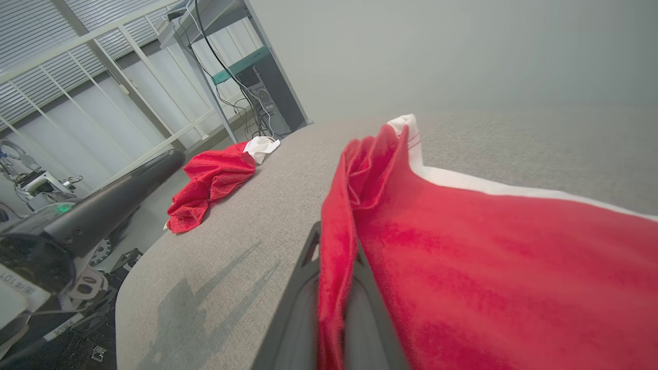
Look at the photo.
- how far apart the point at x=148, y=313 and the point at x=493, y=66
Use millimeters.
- 693 millimetres
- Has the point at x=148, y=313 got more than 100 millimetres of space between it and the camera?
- yep
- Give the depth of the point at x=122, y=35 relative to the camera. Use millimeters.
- 1807 millimetres
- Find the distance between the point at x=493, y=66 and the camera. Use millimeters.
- 487 millimetres
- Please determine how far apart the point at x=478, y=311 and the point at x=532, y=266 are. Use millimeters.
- 36 millimetres
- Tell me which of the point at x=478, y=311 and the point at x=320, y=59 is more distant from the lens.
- the point at x=320, y=59
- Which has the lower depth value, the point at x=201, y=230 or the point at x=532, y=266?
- the point at x=532, y=266
